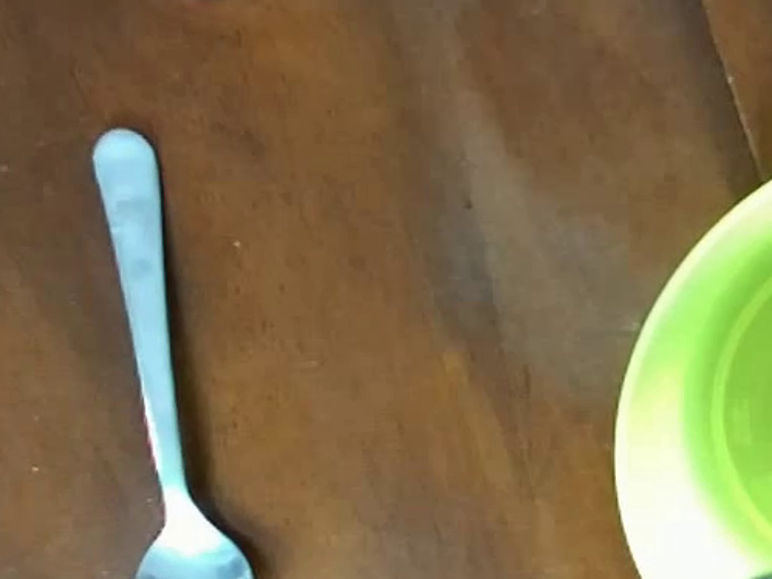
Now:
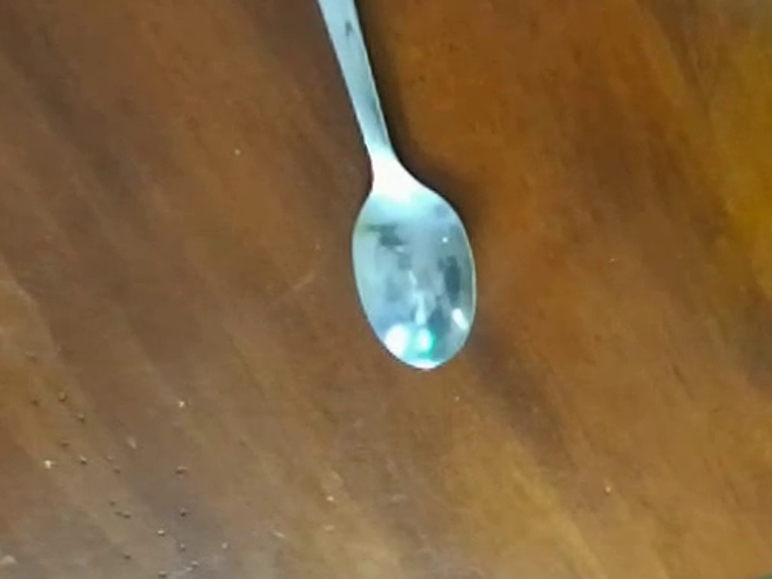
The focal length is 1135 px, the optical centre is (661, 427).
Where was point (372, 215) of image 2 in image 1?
[153, 566]
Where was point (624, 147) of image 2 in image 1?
[438, 522]
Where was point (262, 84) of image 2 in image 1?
[70, 407]
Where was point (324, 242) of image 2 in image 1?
[110, 569]
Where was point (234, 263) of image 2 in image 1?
[16, 577]
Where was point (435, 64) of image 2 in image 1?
[250, 412]
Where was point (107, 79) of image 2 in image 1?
out of view
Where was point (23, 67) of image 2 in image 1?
out of view
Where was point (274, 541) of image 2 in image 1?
out of view
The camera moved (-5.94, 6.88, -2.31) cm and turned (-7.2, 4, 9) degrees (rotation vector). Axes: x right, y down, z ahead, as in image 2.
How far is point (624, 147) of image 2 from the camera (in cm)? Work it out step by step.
Match in image 1: (438, 522)
Lens distortion: small
With the camera's turn undone = (438, 522) rotated by (7.2, -4, -9) degrees = (363, 420)
Parallax in y = 420 - 147 = 273 px
Pixels from centre = 420 - 427 = -7 px
Depth = (focal length * move down - pixels from centre * move ahead) / parallax = (1135 * 6.88 - (-7) * (-2.31)) / 273 = (7808.8 - 16.17) / 273 = 7792.63 / 273 = 28.5 cm
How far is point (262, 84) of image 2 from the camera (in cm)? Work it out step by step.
Match in image 1: (70, 407)
Lens distortion: small
With the camera's turn undone = (70, 407) rotated by (7.2, -4, -9) degrees = (-45, 364)
Parallax in x = -45 - 262 = -307 px
Pixels from centre = -45 - 661 = -706 px
Depth = (focal length * move right - pixels from centre * move ahead) / parallax = (1135 * (-5.94) - (-706) * (-2.31)) / (-307) = (-6741.9 - 1630.86) / (-307) = -8372.76 / (-307) = 27.3 cm
